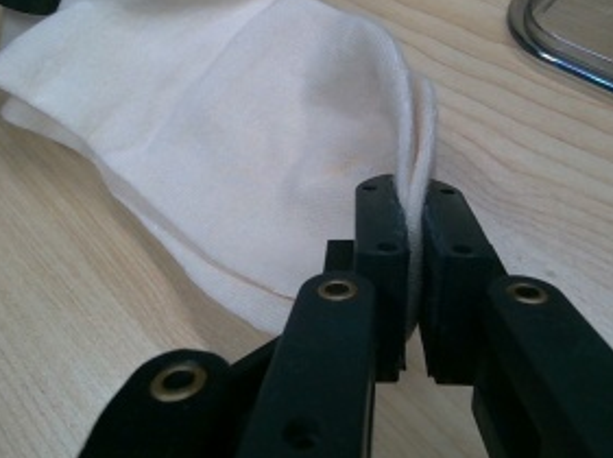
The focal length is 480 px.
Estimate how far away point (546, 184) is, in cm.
14.6
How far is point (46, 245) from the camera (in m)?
0.15
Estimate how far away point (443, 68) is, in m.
0.18
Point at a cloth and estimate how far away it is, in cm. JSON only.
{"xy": [236, 97], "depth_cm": 15.6}
